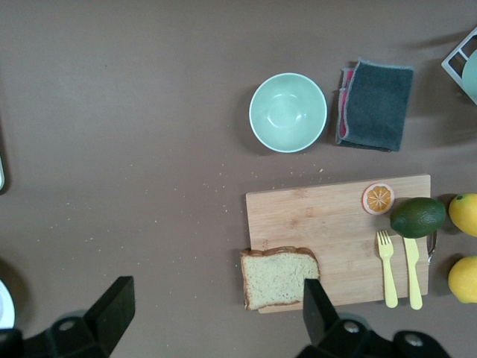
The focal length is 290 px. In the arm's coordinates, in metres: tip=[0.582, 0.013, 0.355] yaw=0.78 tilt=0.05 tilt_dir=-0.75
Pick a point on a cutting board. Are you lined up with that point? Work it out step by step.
Cutting board: pixel (323, 219)
Going straight down, the gripper lands at: (231, 180)
Error right in the picture ≈ 0.165 m
Error up in the picture ≈ -0.072 m
Picture right, in the arm's axes = (cos(yaw), sin(yaw)) = (cos(0.78), sin(0.78)) = (0.711, 0.703)
Picture up, in the arm's axes = (-sin(yaw), cos(yaw)) = (-0.703, 0.711)
Move = error right · picture right + error up · picture up = 0.165 · (0.711, 0.703) + (-0.072) · (-0.703, 0.711) = (0.168, 0.065) m
Goal = tip + move = (0.582, 0.013) + (0.168, 0.065) = (0.750, 0.078) m
Length of the move = √(0.168² + 0.065²) = 0.180 m
Lined up (within 0.02 m)? 0.180 ≥ 0.02, so no
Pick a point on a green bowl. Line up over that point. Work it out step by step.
Green bowl: pixel (287, 113)
Going straight down, the gripper lands at: (231, 180)
Error right in the picture ≈ 0.095 m
Error up in the picture ≈ 0.114 m
Picture right, in the arm's axes = (cos(yaw), sin(yaw)) = (cos(0.78), sin(0.78)) = (0.711, 0.703)
Picture up, in the arm's axes = (-sin(yaw), cos(yaw)) = (-0.703, 0.711)
Move = error right · picture right + error up · picture up = 0.095 · (0.711, 0.703) + 0.114 · (-0.703, 0.711) = (-0.013, 0.148) m
Goal = tip + move = (0.582, 0.013) + (-0.013, 0.148) = (0.569, 0.161) m
Length of the move = √((-0.013)² + 0.148²) = 0.149 m
Lined up already (within 0.02 m)? 0.149 ≥ 0.02, so no
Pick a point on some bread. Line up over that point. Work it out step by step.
Bread: pixel (276, 272)
Going straight down, the gripper lands at: (231, 180)
Error right in the picture ≈ 0.077 m
Error up in the picture ≈ -0.165 m
Picture right, in the arm's axes = (cos(yaw), sin(yaw)) = (cos(0.78), sin(0.78)) = (0.711, 0.703)
Picture up, in the arm's axes = (-sin(yaw), cos(yaw)) = (-0.703, 0.711)
Move = error right · picture right + error up · picture up = 0.077 · (0.711, 0.703) + (-0.165) · (-0.703, 0.711) = (0.171, -0.063) m
Goal = tip + move = (0.582, 0.013) + (0.171, -0.063) = (0.753, -0.050) m
Length of the move = √(0.171² + (-0.063)²) = 0.182 m
Lined up already (within 0.02 m)? 0.182 ≥ 0.02, so no
